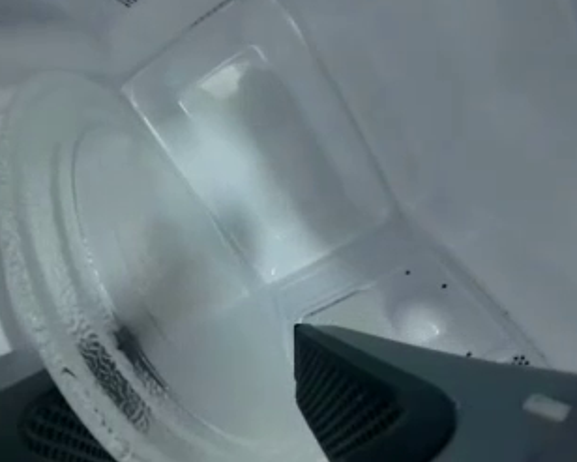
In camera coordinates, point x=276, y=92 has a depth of 24.1 centimeters.
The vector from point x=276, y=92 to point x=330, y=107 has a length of 5.2 centimeters.
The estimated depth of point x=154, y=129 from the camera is 23.7 centimeters.
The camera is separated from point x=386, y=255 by 27.6 centimeters.
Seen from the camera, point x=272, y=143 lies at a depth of 26.5 centimeters.
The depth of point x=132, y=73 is 20.1 centimeters.
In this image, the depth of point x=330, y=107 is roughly 25.0 centimeters.
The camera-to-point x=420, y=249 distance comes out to 25.7 centimeters.
